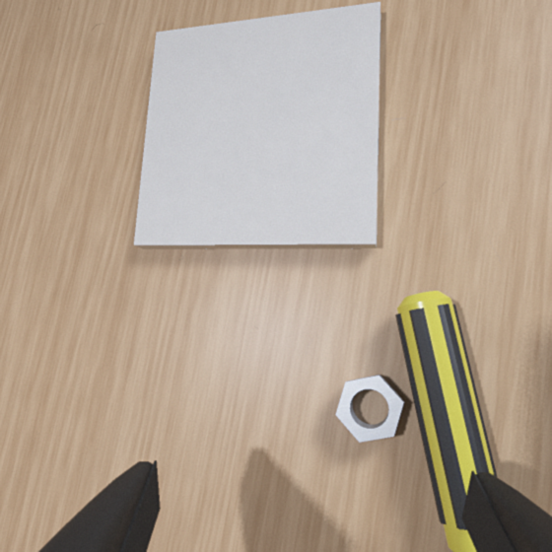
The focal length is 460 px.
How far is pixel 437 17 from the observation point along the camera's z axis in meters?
0.176

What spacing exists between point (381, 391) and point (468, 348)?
0.110 feet

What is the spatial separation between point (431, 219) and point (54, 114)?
0.578 ft

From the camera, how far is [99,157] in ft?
0.668

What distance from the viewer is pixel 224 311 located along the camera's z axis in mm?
177

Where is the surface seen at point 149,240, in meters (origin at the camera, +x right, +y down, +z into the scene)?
(-0.050, -0.014, 0.182)

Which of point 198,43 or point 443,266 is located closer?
point 443,266

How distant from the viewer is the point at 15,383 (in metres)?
0.195

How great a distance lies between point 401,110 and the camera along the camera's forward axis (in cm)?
17.3

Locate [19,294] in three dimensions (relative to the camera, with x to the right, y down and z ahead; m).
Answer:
(-0.114, 0.008, 0.202)

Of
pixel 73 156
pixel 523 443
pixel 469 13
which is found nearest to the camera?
pixel 523 443

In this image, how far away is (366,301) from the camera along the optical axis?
164 millimetres

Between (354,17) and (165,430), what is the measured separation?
0.175 metres

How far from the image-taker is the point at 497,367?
0.150 metres

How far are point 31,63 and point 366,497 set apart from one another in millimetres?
243

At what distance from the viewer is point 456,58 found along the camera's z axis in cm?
17.1

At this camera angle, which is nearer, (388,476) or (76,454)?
(388,476)
